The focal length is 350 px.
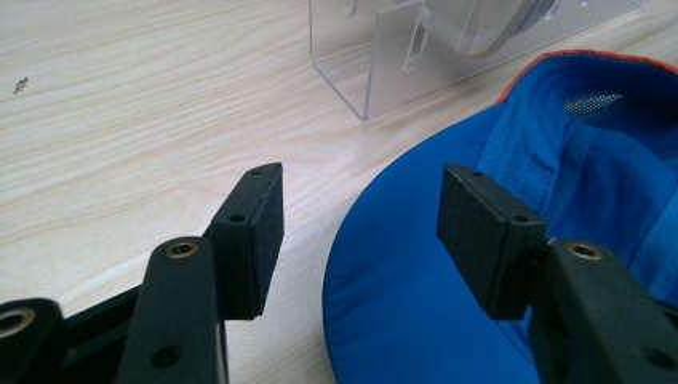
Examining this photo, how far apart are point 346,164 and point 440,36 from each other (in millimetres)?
85

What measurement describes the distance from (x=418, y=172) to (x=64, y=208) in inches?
6.64

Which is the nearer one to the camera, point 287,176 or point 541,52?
point 287,176

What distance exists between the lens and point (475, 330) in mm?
121

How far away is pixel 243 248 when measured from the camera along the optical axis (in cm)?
7.5

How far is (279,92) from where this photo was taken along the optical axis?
22.1 centimetres

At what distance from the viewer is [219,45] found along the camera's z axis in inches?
9.69

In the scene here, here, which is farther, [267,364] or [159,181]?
[159,181]

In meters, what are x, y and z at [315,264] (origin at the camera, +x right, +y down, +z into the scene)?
(-0.011, 0.033, 0.157)

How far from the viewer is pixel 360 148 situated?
197mm

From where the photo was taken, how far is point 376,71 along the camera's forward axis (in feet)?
0.585

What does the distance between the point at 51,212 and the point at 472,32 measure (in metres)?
0.237

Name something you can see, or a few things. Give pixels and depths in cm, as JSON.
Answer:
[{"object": "blue brim", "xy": [400, 319], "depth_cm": 13.4}]

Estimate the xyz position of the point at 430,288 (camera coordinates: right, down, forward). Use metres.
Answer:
(0.034, 0.036, 0.130)

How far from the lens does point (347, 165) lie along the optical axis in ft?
0.621

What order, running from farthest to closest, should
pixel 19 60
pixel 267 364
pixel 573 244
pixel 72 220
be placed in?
pixel 19 60
pixel 72 220
pixel 267 364
pixel 573 244

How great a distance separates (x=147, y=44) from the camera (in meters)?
0.244

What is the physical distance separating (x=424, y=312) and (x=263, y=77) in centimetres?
17.6
